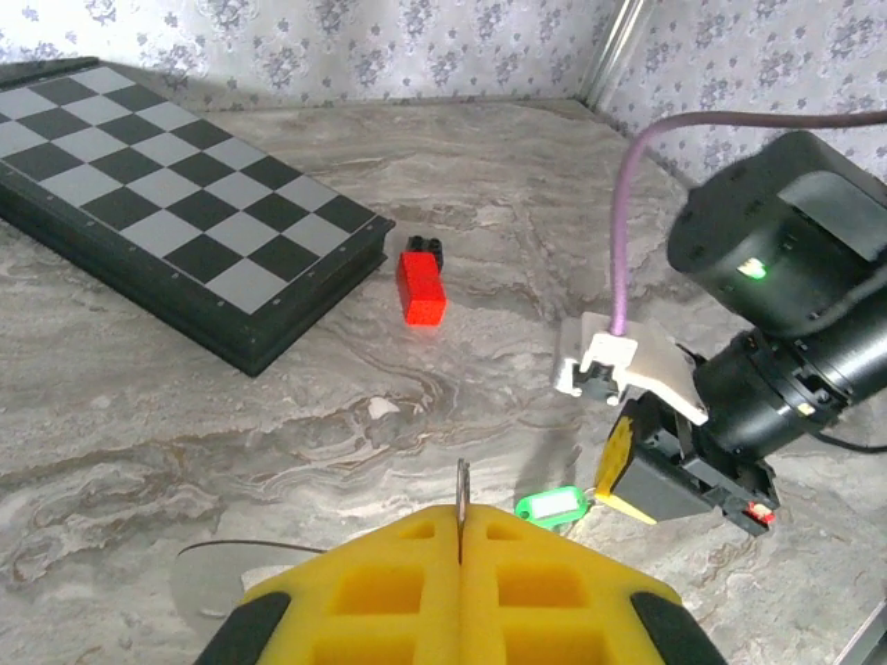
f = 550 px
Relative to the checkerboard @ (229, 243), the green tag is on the right in the image.
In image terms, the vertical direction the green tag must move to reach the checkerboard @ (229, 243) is up.
